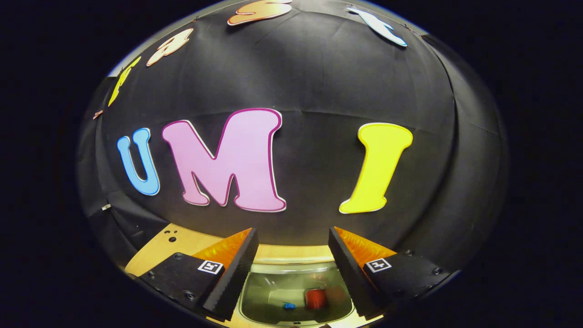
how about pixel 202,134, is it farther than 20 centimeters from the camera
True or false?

True

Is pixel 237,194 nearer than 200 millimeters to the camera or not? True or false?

False

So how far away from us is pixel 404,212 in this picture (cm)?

41.4 centimeters

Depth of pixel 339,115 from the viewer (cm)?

27.8 centimeters

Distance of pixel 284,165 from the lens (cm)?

33.8 centimeters

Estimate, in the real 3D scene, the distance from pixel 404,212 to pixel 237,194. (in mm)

595 millimeters

